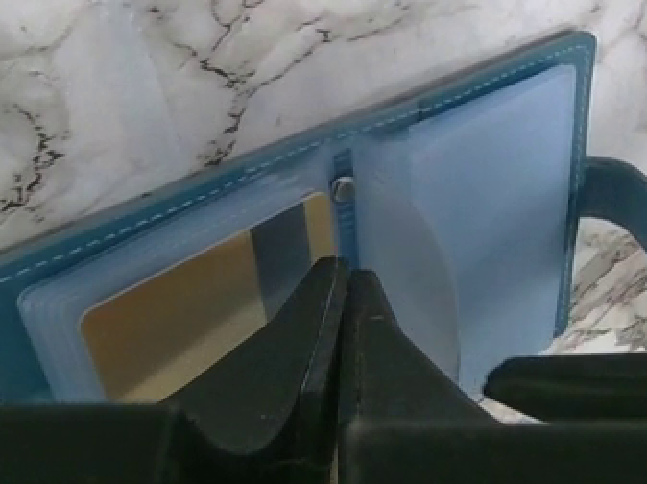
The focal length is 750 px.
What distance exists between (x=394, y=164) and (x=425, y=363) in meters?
0.073

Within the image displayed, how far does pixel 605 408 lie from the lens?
0.150 m

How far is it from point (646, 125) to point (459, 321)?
0.306ft

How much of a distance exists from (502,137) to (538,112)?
13mm

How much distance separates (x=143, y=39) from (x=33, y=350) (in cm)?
5.8

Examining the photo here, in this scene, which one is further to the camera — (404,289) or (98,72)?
(404,289)

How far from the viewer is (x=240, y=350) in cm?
10.1

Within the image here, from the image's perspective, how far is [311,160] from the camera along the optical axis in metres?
0.153

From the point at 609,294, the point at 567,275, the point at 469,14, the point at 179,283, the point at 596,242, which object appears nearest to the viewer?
the point at 179,283

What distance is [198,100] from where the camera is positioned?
0.453 feet

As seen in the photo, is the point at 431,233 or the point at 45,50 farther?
the point at 431,233

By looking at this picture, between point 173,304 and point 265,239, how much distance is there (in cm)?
2.1

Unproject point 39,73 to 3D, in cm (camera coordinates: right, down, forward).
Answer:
(-4.5, -2.7, 12.0)

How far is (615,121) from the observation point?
0.715 feet

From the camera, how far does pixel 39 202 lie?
0.131 meters

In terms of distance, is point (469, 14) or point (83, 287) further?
point (469, 14)

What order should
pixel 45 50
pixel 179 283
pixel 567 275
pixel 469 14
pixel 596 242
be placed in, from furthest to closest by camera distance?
pixel 596 242 → pixel 567 275 → pixel 469 14 → pixel 179 283 → pixel 45 50

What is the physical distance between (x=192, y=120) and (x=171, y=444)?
0.351 ft

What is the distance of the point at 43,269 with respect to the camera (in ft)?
0.433

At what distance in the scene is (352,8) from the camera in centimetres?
14.7

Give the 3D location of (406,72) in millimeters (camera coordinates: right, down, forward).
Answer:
(18, -37, 162)

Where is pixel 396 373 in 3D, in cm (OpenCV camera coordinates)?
(0.9, 1.6, 9.1)

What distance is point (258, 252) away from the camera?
0.147 metres
